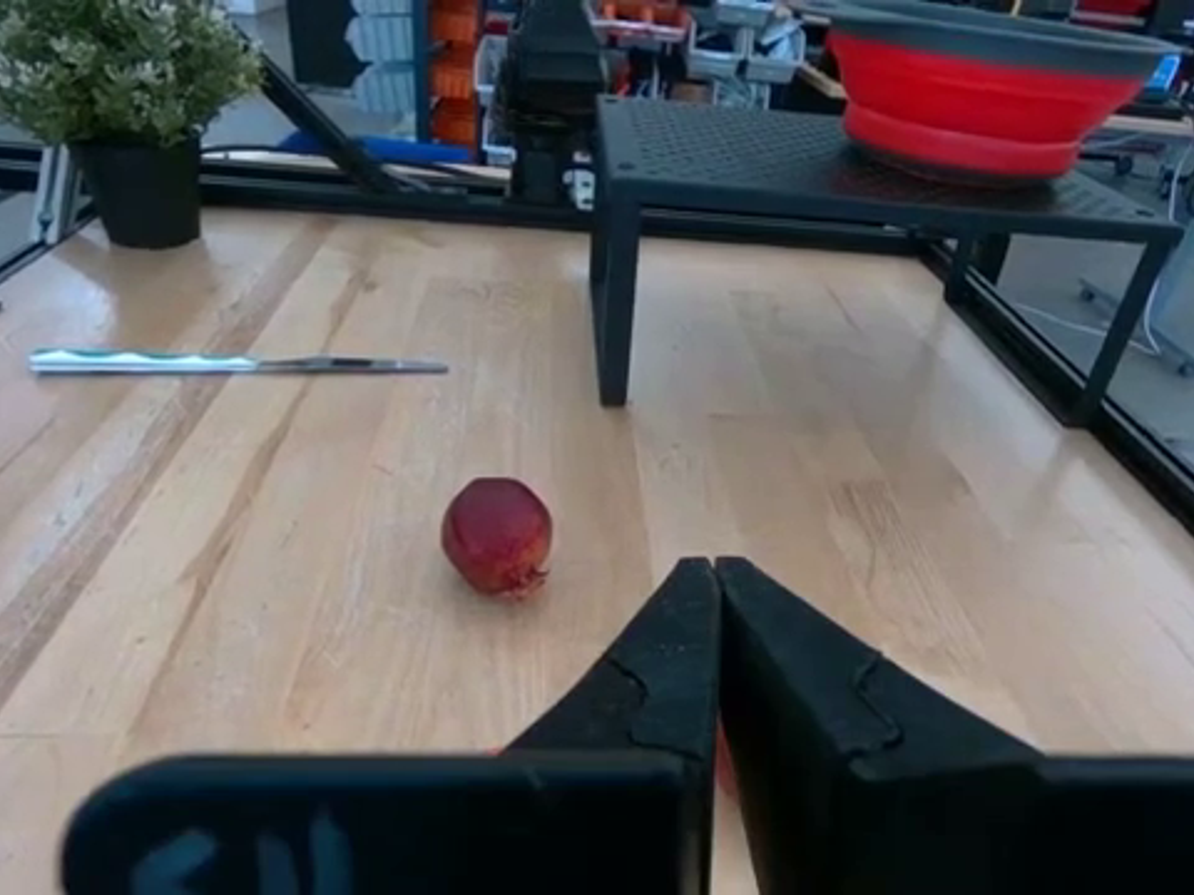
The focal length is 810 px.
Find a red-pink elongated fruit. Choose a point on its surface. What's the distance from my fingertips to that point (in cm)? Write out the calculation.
Where the fingertips would meet: at (707, 587), depth ≈ 10.9 cm
Red-pink elongated fruit: at (496, 525), depth ≈ 32.8 cm
Forward = object depth − fingertip depth = 32.8 − 10.9 = 21.9 cm
Right of the fingertips ≈ -6.5 cm
Down from the fingertips ≈ 1.2 cm
Distance = √(forward² + right² + down²) = √(21.9² + (-6.5)² + 1.2²) = 22.9 cm
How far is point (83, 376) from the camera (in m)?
0.451
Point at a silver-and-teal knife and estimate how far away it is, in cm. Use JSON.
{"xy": [88, 361], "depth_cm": 45.3}
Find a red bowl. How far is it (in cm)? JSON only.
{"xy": [983, 88], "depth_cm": 41.4}
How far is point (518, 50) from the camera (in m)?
0.640
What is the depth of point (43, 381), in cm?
44.2
